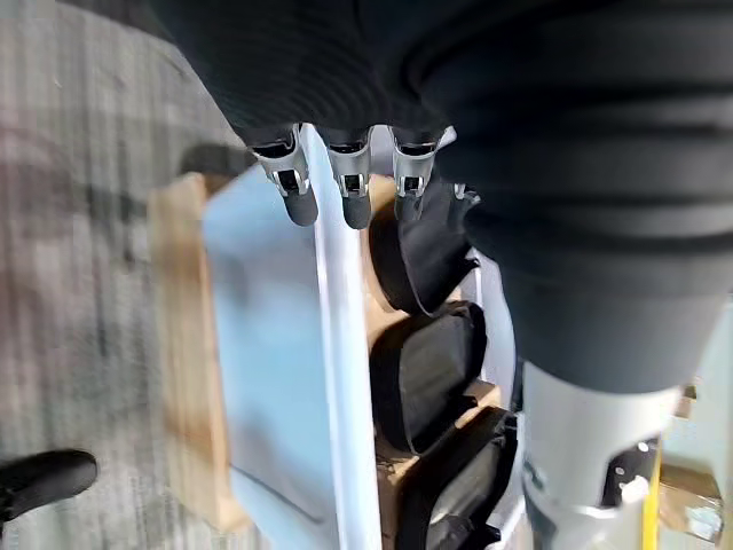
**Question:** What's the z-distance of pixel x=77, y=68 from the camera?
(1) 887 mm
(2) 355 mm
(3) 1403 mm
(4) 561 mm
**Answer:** 4

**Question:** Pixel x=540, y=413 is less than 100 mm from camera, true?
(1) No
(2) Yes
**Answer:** 2

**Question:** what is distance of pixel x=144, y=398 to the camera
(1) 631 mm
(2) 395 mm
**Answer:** 1

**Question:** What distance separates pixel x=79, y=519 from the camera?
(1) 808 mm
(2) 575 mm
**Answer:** 2

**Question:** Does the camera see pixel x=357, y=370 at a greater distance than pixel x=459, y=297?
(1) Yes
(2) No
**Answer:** 2

